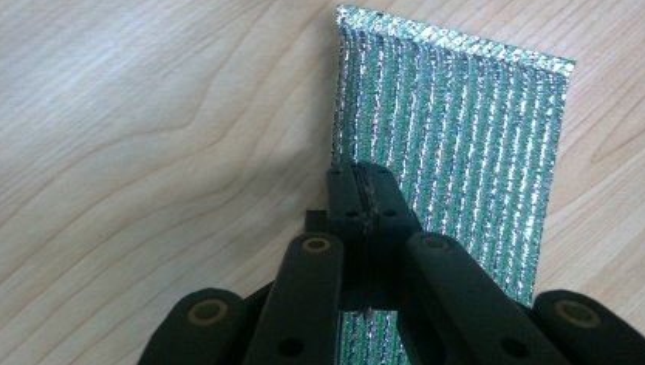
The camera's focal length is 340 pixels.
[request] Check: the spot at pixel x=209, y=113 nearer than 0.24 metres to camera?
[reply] Yes
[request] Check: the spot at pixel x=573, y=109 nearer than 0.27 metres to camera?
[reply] Yes
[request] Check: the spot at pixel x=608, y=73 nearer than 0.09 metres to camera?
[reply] No
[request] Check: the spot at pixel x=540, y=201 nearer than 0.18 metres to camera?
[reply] Yes
